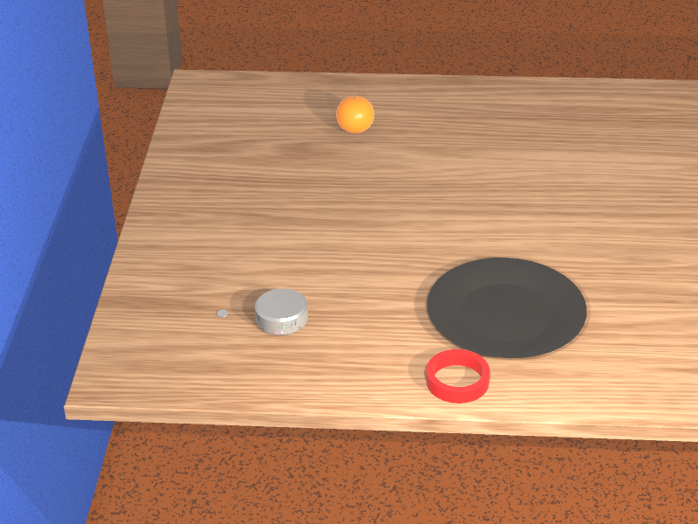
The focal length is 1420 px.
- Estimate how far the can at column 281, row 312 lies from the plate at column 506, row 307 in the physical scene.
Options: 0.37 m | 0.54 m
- 0.37 m
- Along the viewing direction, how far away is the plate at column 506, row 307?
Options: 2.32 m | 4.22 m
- 2.32 m
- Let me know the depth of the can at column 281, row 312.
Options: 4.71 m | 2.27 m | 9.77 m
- 2.27 m
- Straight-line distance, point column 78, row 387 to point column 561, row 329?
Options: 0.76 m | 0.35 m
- 0.76 m
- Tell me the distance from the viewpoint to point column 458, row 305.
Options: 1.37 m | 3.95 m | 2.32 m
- 2.32 m
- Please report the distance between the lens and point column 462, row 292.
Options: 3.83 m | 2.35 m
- 2.35 m
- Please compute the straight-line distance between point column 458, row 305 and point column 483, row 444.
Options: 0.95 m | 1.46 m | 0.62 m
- 0.95 m
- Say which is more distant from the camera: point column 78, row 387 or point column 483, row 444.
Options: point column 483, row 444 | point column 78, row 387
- point column 483, row 444
